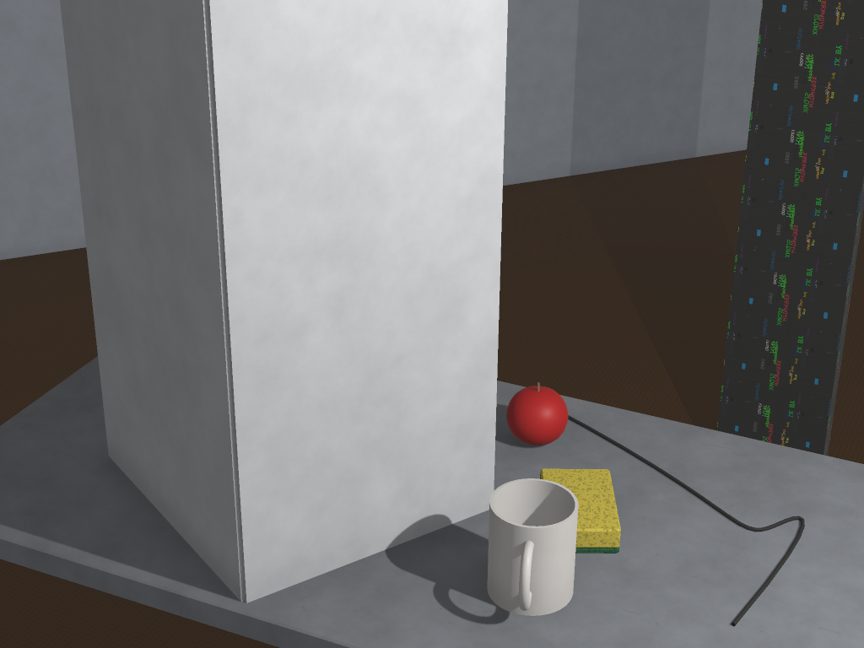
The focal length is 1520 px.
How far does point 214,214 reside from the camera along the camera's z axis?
4.189ft

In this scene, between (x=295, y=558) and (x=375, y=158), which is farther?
(x=295, y=558)

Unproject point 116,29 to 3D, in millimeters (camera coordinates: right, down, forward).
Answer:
(-281, -262, 1355)

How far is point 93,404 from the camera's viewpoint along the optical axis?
5.866 ft

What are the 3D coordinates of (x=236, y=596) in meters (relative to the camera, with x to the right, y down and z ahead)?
(-0.188, 0.261, 1.463)

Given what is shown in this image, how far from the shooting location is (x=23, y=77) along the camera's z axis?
3951mm

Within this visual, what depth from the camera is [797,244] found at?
295.0 cm

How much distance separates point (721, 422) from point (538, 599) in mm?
1827

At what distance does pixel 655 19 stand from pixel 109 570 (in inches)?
135.66

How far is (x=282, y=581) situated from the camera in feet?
4.824

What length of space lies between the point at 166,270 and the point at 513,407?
1.526 feet

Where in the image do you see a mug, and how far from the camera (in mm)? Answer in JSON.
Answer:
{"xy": [529, 553], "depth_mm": 1385}

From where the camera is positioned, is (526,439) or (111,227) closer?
(111,227)

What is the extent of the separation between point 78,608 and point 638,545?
5.065ft

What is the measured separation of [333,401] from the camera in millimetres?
1419

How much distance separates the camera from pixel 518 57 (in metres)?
4.471

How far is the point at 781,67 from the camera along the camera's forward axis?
2.819 metres
